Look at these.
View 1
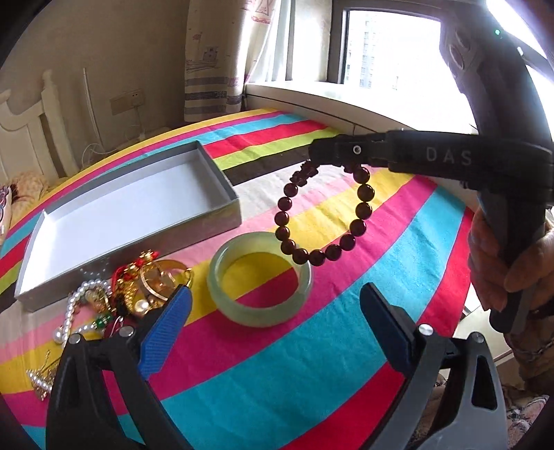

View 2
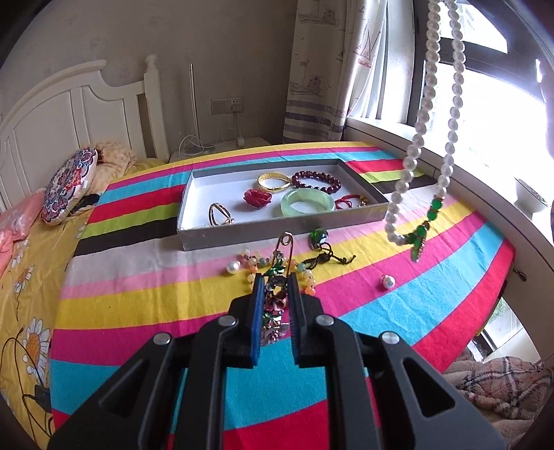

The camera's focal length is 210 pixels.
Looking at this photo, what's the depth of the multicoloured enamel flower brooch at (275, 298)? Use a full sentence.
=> Relative to the camera, the multicoloured enamel flower brooch at (275, 298) sits at a depth of 12.3 cm.
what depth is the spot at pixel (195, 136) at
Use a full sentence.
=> The spot at pixel (195, 136) is at a depth of 95.2 cm.
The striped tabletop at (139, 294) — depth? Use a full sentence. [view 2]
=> The image puts the striped tabletop at (139, 294) at a depth of 19.2 cm.
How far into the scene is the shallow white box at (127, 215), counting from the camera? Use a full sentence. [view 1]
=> The shallow white box at (127, 215) lies at roughly 20.9 cm from the camera.
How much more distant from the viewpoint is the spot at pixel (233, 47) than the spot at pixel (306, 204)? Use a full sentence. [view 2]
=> Along the depth axis, the spot at pixel (233, 47) lies beyond the spot at pixel (306, 204) by 46.4 cm.
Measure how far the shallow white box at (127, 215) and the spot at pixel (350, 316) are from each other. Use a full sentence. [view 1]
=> A straight line from the shallow white box at (127, 215) to the spot at pixel (350, 316) would be 25.4 cm long.
